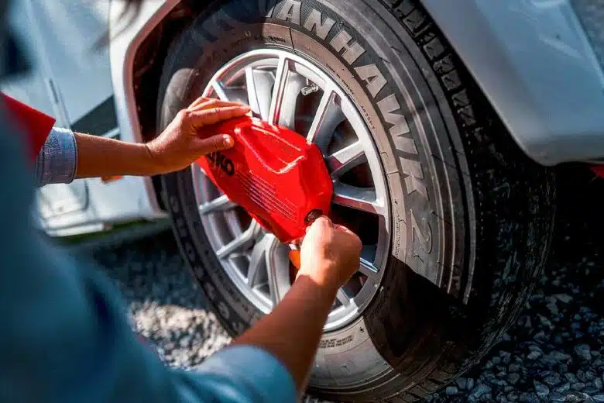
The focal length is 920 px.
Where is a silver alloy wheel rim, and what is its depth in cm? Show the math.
Location: (327, 123)
Edges: (283, 51), (324, 328)
Span in pixels = √((324 - 283)² + (328 - 51)²) = 280 px
Actual span ≈ 39.7 cm
Depth = focal length · actual span / span in pixels = 920 · 39.7 / 280 = 130.4 cm
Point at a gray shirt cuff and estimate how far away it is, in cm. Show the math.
Location: (57, 158)
Edges: (48, 184), (66, 129)
Span in pixels = √((66 - 48)² + (184 - 129)²) = 58 px
Actual span ≈ 8.0 cm
Depth = focal length · actual span / span in pixels = 920 · 8.0 / 58 = 126.9 cm
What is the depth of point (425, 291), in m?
1.186
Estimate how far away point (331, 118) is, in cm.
124.6
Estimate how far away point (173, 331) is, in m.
1.762
